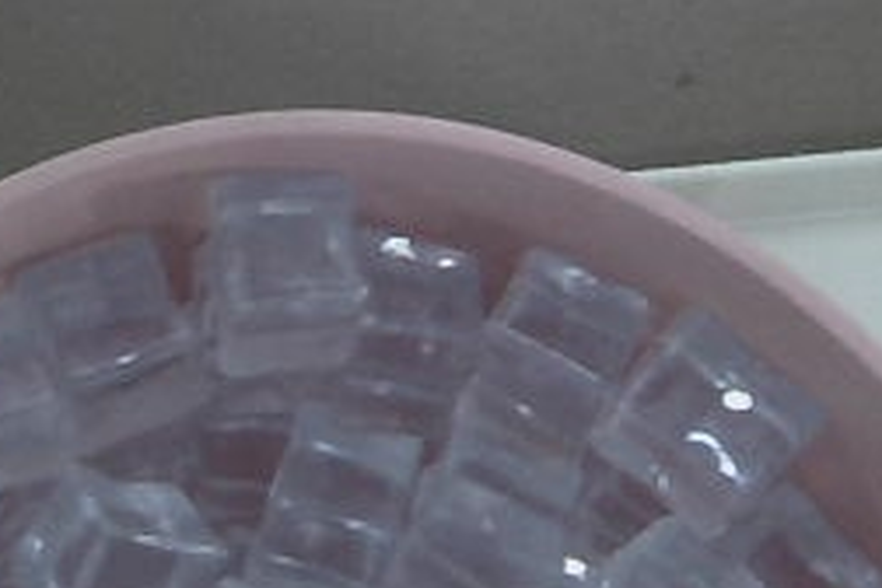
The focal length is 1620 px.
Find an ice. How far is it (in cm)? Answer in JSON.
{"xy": [701, 421], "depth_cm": 23.2}
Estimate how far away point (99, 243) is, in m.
0.237
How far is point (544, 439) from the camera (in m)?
0.240
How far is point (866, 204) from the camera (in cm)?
31.3
